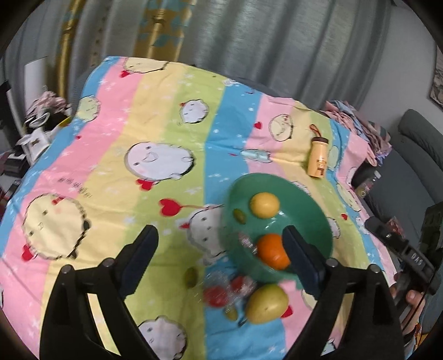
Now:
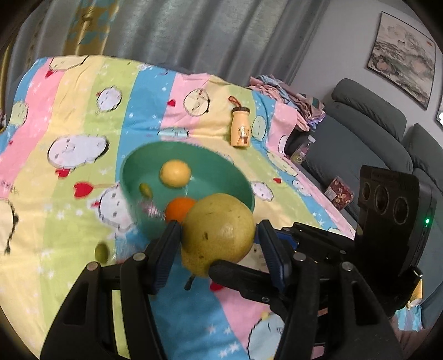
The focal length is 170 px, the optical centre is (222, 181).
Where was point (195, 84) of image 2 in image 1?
[280, 108]
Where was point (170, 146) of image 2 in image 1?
[265, 179]
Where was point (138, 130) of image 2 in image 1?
[222, 146]
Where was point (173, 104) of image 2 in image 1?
[259, 127]
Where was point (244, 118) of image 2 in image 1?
[323, 150]
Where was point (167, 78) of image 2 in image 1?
[253, 98]
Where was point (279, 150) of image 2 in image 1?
[347, 182]
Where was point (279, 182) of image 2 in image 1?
[345, 218]
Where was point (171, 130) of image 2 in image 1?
[254, 151]
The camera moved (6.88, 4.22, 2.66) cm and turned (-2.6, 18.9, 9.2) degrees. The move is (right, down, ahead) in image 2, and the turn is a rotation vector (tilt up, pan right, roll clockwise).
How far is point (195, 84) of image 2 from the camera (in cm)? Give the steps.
Match in image 1: (280, 108)
Lens distortion: too large to triangulate
Depth: about 47.7 cm
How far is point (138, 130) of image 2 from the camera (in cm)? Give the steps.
Match in image 1: (222, 146)
Lens distortion: too large to triangulate
Depth: about 45.3 cm
